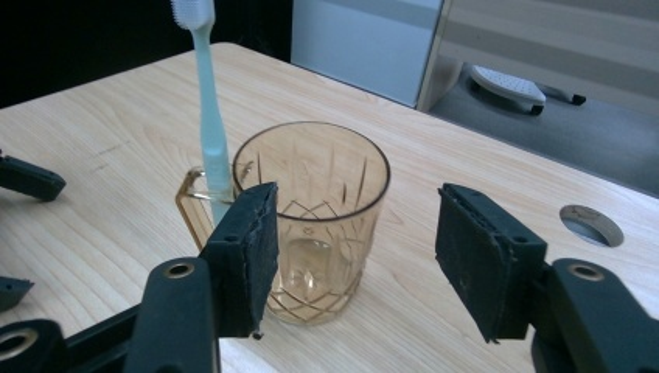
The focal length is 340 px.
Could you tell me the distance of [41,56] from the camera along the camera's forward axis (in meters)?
1.09

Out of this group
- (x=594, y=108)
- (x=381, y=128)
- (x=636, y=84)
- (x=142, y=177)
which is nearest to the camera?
(x=142, y=177)

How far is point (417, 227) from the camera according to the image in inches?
10.89

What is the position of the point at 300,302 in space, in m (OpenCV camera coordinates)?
(-0.015, 0.064, 0.187)

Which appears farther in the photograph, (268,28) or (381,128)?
(268,28)

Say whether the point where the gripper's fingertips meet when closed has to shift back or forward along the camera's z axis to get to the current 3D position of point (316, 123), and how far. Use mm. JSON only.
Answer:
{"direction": "forward", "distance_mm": 75}

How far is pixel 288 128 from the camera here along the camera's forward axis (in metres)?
0.19

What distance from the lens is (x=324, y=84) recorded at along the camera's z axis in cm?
46.3

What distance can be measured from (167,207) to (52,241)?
0.08 meters

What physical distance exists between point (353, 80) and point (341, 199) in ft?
5.14

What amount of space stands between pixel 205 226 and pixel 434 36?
4.785 ft

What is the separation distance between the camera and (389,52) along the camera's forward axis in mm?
1518

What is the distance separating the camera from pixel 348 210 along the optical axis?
0.22 m

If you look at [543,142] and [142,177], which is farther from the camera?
[543,142]

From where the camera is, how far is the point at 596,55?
1.15 m

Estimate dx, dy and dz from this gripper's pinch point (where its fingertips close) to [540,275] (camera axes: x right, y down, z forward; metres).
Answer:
(0.035, 0.010, -0.042)

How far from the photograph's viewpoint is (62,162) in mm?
302

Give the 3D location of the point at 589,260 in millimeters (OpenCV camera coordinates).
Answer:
(207, 58, 264)

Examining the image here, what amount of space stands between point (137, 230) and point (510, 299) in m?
0.26

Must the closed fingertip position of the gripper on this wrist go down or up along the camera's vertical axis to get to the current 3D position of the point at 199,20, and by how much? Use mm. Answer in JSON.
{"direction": "up", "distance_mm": 70}

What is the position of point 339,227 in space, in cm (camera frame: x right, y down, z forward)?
(0.5, 1.7, 14.2)

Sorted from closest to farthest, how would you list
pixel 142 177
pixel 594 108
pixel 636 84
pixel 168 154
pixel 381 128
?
pixel 142 177, pixel 168 154, pixel 381 128, pixel 636 84, pixel 594 108

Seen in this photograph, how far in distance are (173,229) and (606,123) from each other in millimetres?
2302

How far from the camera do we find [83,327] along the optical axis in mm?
196

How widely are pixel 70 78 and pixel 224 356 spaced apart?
4.580ft

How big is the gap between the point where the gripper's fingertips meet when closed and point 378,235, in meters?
0.16

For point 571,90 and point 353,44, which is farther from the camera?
point 353,44
